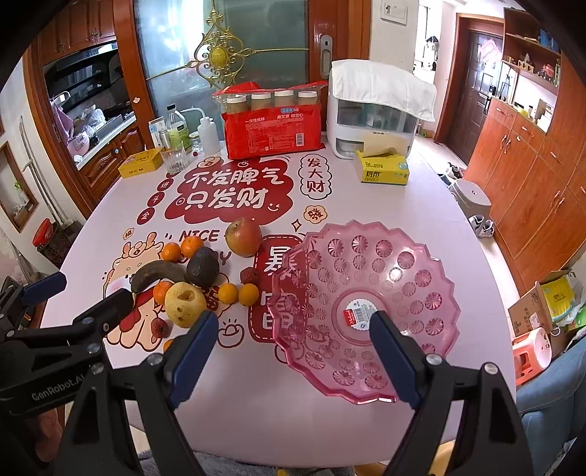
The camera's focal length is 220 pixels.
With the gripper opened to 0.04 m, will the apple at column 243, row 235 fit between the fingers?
No.
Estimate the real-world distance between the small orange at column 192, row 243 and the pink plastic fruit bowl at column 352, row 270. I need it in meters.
~0.294 m.
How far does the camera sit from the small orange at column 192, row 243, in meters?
~0.390 m.
